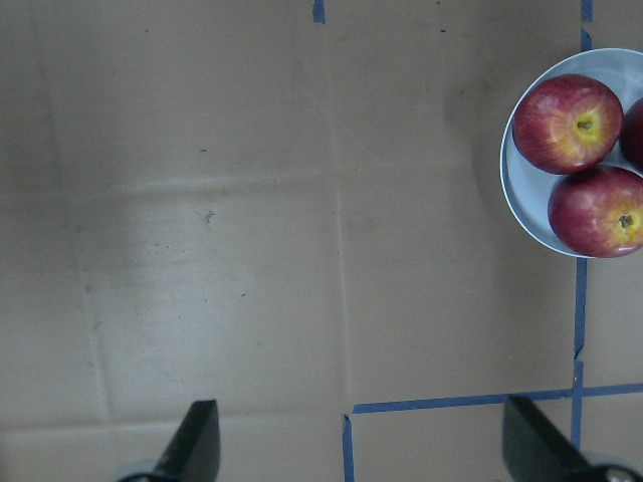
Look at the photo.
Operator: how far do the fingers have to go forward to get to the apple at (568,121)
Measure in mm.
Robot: 210 millimetres forward.
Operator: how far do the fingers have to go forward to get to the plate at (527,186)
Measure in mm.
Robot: 274 millimetres forward.
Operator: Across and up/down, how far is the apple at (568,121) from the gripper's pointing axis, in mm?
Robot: You'd move 172 millimetres right and 129 millimetres up.
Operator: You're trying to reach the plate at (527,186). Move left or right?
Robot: My answer: right.
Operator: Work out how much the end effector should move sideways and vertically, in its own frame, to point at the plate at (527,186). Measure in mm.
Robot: You'd move 171 millimetres right and 81 millimetres up.
